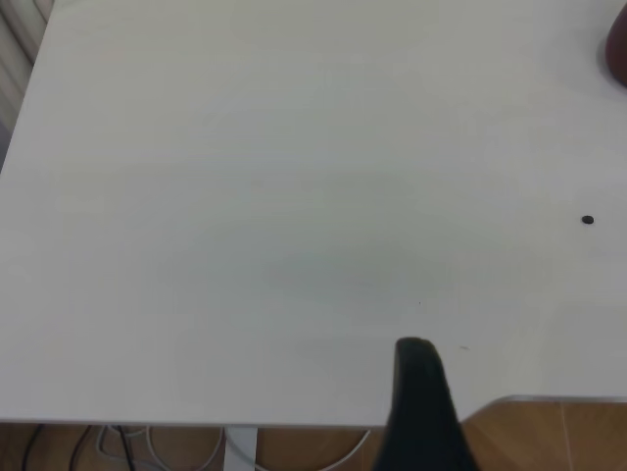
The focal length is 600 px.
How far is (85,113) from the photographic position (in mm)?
590

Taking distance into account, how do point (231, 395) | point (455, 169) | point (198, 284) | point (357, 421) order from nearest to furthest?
point (357, 421) < point (231, 395) < point (198, 284) < point (455, 169)

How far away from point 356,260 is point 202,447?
3.214 ft

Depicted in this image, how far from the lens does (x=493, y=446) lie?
1.24 metres

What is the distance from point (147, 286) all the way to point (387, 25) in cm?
36.0

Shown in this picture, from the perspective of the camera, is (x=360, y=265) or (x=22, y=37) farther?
(x=22, y=37)

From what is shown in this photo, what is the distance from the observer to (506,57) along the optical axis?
60.0cm

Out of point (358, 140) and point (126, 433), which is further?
point (126, 433)

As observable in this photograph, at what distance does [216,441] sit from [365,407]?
4.358 ft

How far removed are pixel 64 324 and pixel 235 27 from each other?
13.60 inches

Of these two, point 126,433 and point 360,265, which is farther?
point 126,433

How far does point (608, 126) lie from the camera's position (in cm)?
55.7

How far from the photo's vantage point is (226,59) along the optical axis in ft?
2.02

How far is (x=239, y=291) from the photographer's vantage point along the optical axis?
498 mm

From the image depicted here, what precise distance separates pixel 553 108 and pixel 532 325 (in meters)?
0.22

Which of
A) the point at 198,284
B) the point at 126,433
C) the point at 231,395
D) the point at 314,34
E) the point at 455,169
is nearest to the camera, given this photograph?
the point at 231,395

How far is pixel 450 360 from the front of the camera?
0.47 metres

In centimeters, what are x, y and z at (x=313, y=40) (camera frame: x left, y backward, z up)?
(0.6, -62.2, 20.8)

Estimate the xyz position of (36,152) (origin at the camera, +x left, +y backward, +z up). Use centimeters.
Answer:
(26.7, -57.2, 8.5)

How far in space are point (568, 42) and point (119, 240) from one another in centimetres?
47.4

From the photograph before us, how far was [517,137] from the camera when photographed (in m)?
0.56

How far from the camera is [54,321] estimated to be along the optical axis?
49.4 cm

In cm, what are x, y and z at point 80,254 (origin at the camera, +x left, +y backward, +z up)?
(20.6, -52.0, -1.0)
